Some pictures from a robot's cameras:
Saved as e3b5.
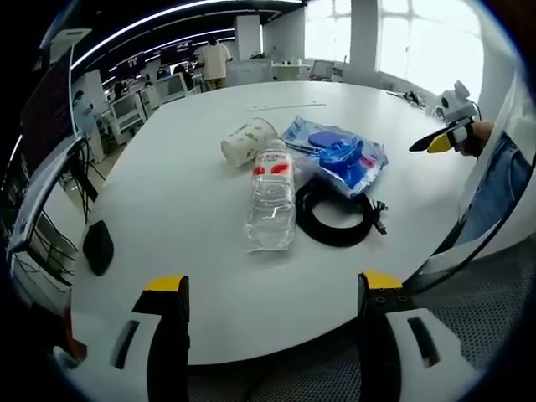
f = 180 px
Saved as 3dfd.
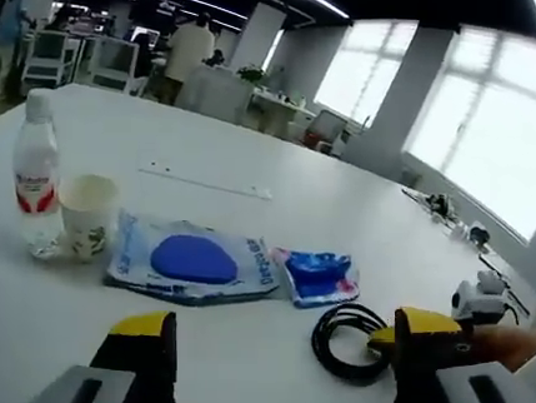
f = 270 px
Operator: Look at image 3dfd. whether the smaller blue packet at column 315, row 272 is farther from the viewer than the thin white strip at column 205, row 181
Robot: nope
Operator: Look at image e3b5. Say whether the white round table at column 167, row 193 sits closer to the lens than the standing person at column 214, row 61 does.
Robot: yep
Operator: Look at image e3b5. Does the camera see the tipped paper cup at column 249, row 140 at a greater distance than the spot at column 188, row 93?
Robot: nope
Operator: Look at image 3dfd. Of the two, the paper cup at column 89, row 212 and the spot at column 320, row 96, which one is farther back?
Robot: the spot at column 320, row 96
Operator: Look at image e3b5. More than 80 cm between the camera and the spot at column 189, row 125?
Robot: nope
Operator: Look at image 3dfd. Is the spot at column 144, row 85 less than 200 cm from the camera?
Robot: nope
